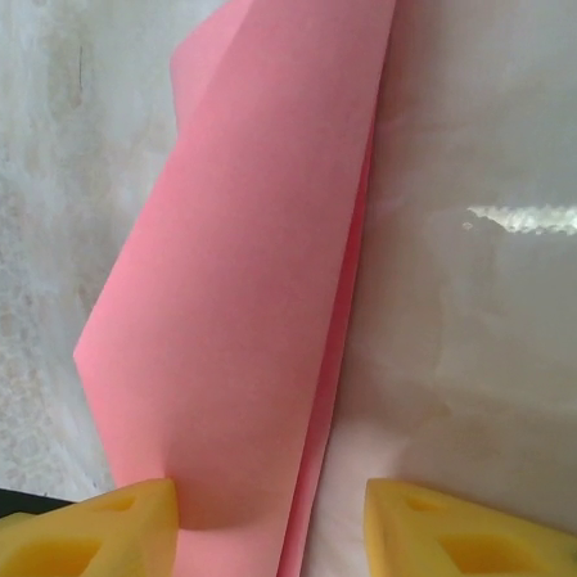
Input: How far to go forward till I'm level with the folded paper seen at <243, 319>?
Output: Still 0.011 m.
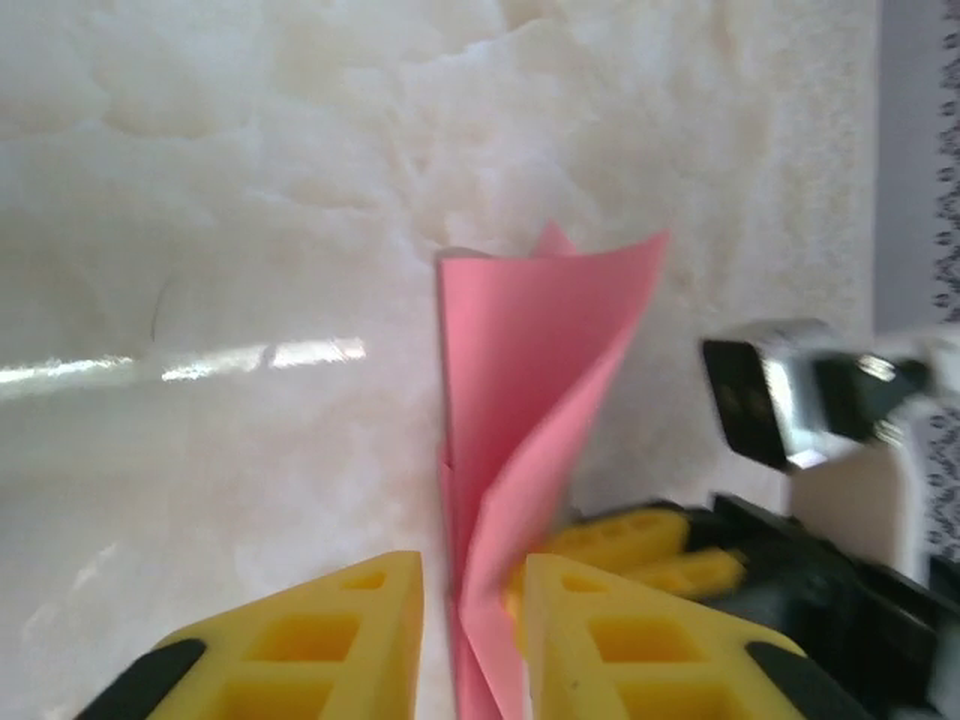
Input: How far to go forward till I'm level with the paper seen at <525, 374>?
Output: Still 0.102 m.
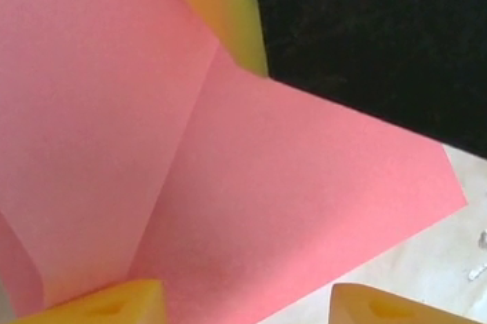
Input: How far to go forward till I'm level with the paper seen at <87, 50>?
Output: Still 0.023 m.
